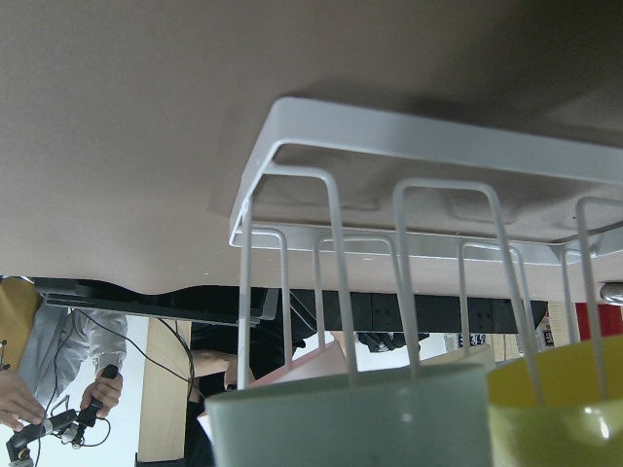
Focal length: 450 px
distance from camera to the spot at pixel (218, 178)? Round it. 19 centimetres
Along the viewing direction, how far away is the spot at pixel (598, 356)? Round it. 16 centimetres
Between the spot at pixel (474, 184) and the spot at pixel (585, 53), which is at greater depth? the spot at pixel (474, 184)
